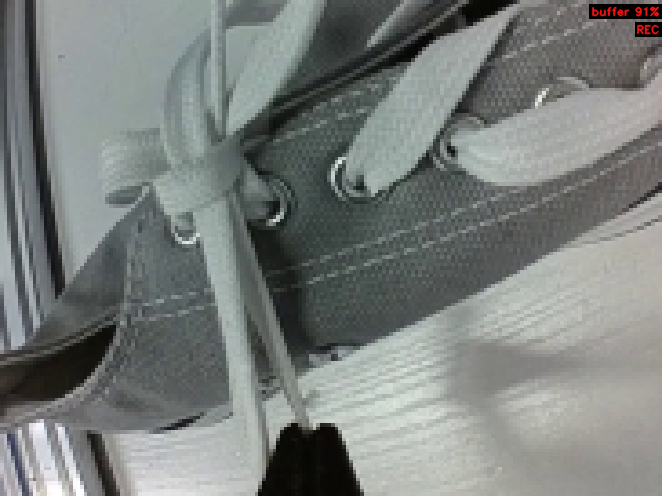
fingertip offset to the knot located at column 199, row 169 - 2.0 cm left, 5.0 cm up, 1.4 cm forward.
